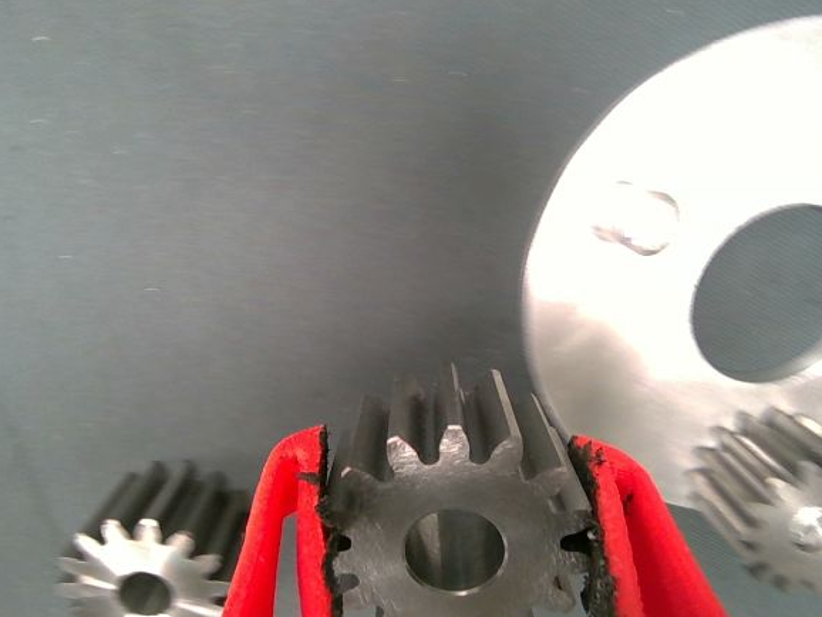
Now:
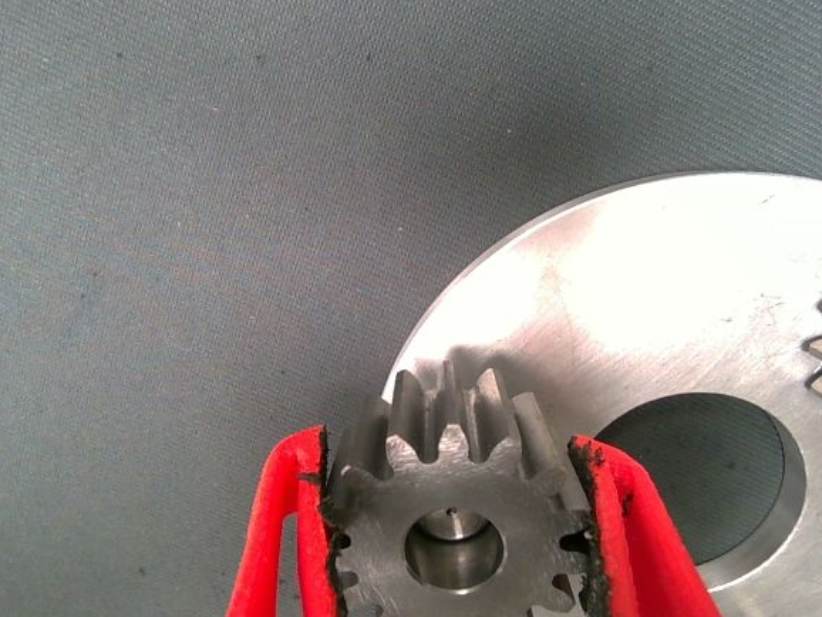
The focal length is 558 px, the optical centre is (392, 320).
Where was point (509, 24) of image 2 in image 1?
out of view
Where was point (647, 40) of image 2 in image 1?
out of view
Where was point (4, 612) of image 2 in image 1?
[186, 429]
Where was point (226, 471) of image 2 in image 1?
[405, 295]
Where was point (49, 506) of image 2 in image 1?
[242, 328]
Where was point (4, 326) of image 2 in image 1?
[230, 158]
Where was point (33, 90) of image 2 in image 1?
out of view
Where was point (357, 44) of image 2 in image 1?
out of view
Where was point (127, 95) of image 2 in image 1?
out of view
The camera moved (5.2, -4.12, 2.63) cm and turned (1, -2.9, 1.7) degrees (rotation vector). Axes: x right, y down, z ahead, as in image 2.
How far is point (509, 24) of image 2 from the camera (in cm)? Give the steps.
In image 1: out of view, so can't triangulate
Depth by eye ≈ 10.2 cm
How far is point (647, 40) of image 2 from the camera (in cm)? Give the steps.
In image 1: out of view, so can't triangulate
Depth by eye ≈ 10.2 cm
